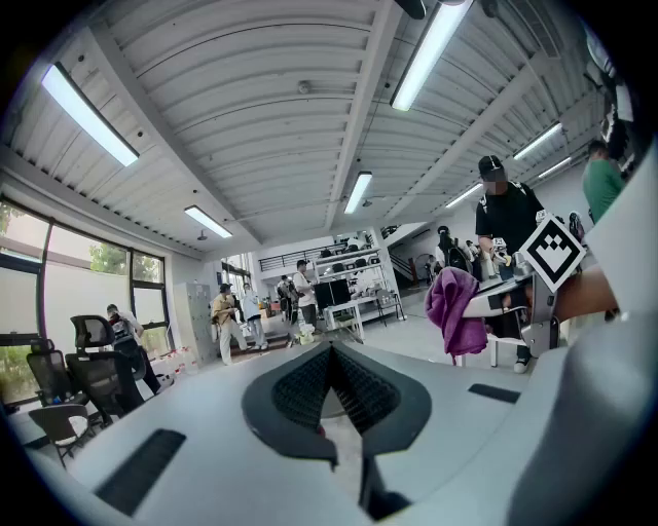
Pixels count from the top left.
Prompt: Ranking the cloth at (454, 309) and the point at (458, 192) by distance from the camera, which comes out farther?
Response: point at (458, 192)

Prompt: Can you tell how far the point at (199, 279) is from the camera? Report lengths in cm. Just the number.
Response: 373.8

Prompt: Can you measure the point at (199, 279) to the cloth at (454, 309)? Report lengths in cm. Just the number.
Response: 531.4

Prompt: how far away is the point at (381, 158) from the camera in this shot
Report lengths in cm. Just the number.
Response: 219.4

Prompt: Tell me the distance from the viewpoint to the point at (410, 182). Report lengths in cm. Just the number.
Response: 301.0

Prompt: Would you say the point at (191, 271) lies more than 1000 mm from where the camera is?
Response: yep

